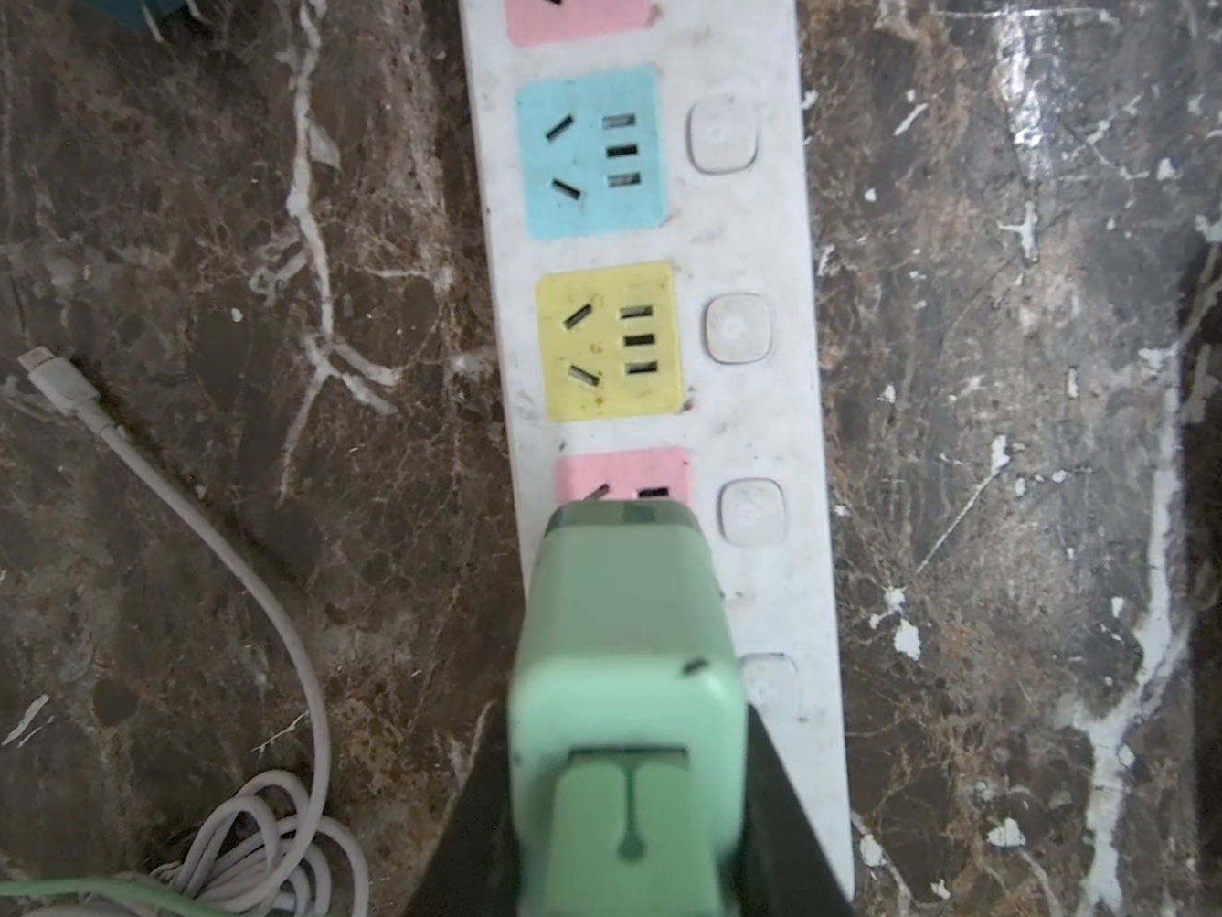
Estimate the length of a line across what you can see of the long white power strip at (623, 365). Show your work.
Real size ~ 7.6 cm
Opposite edges: (502, 374), (816, 353)
Size in pixels = sqrt((816 - 502)**2 + (374 - 353)**2) = 315 px
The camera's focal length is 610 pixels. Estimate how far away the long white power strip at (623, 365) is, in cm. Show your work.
Distance from the camera = focal length * real size / size in pixels = 610 * 7.6 / 315 = 14.7 cm
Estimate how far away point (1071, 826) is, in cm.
17.9
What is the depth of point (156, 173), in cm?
18.8
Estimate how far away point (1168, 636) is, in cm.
17.1
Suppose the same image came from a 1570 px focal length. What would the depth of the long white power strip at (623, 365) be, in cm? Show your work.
Distance from the camera = focal length * real size / size in pixels = 1570 * 7.6 / 315 = 37.9 cm
